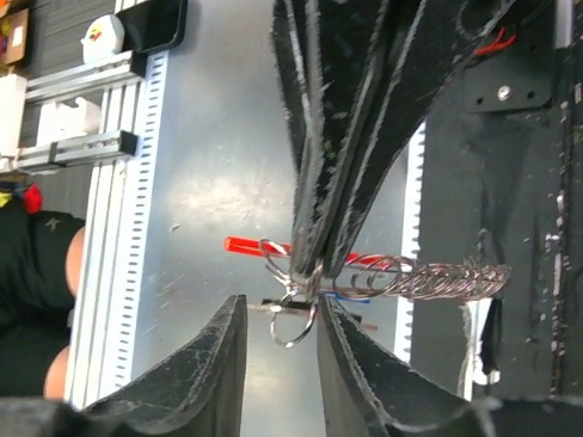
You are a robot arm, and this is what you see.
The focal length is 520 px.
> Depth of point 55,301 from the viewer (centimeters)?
82.8 centimeters
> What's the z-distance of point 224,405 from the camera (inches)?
3.7 inches
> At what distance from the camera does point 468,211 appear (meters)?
0.438 meters
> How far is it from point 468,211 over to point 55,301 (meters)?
0.677 meters
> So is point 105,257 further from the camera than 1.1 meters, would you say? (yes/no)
no
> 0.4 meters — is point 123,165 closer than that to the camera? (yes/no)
no
